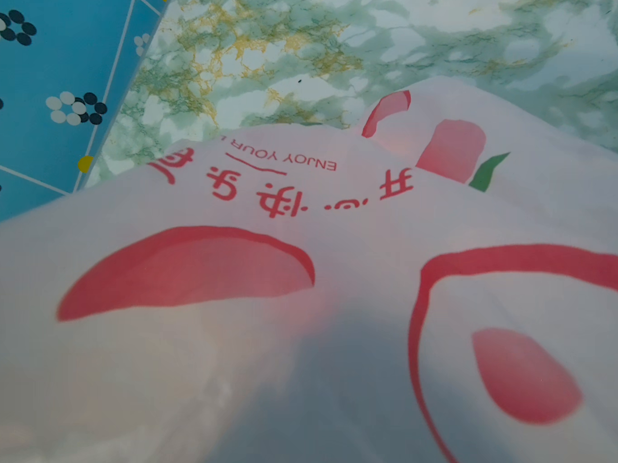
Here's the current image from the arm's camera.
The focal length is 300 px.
Input: Which sits closer to the camera, the surface at (421, 14) or the surface at (502, 64), in this frame?
A) the surface at (421, 14) B) the surface at (502, 64)
Output: B
Input: Depth to the surface at (129, 119), please.
A) 0.269 m B) 0.849 m C) 0.151 m D) 0.477 m
Output: D
Input: Checking: how far is the surface at (47, 171) from the surface at (288, 7)?
A) 0.436 m B) 0.267 m
Output: A
Input: how far between the surface at (502, 64) and the surface at (59, 62)
A) 1.795 m B) 0.586 m C) 1.026 m D) 0.335 m
Output: B
Input: In this picture, how far from the camera is the surface at (288, 7)?
A) 0.226 m B) 0.373 m
Output: B
Input: Please report the distance between the lens and the surface at (47, 171).
A) 0.245 m B) 0.114 m C) 0.530 m D) 1.146 m
Output: C
Input: is the surface at (263, 2) nearer to camera compared to the surface at (59, 62)
A) No B) Yes
Output: B
